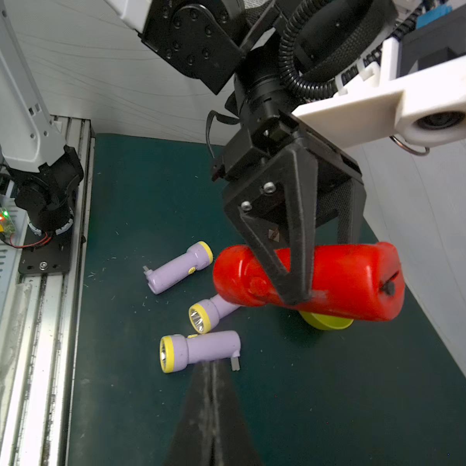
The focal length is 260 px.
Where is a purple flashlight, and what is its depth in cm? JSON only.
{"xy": [194, 261], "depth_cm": 48.6}
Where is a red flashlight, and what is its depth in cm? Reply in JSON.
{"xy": [357, 274], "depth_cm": 12.3}
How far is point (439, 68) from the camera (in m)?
0.111
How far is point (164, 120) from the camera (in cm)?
72.0
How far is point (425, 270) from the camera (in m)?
0.621
